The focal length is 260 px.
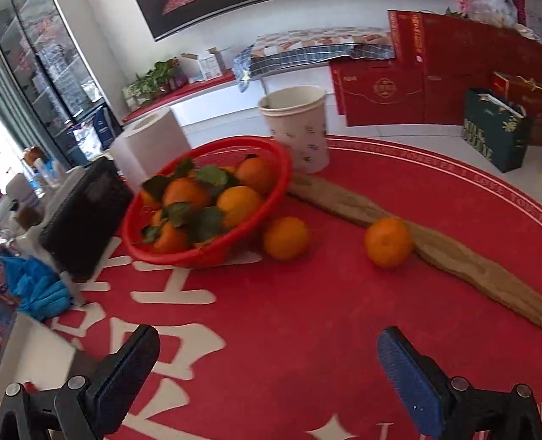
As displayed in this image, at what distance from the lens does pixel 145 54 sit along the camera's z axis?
145.3 centimetres

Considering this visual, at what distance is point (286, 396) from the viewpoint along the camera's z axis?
0.134 m

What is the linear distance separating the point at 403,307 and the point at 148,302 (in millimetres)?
214

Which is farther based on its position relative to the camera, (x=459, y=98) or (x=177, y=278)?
(x=459, y=98)

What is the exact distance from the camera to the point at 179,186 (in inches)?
7.66

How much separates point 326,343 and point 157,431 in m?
0.139

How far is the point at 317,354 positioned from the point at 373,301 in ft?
0.172

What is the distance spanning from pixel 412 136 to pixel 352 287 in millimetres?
1100

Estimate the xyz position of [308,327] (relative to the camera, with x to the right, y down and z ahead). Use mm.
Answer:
(25, 71, 164)

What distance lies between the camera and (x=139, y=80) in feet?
4.986

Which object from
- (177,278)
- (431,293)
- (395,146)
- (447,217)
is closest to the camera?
(431,293)

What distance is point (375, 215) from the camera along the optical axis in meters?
0.205

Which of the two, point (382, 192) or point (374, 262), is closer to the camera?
point (374, 262)

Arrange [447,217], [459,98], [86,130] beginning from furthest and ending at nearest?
1. [86,130]
2. [459,98]
3. [447,217]

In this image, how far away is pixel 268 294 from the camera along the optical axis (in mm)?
190

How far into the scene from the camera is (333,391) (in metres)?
0.129

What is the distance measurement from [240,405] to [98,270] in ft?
0.801

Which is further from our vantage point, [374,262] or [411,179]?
[411,179]

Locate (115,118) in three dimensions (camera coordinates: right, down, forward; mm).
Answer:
(-1102, -771, 1557)

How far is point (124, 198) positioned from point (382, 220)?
332 mm

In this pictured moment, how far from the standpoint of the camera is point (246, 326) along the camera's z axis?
6.93 inches

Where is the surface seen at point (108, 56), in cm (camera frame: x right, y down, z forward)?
(-117.4, -126.7, 139.8)

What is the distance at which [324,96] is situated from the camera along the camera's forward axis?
0.748ft
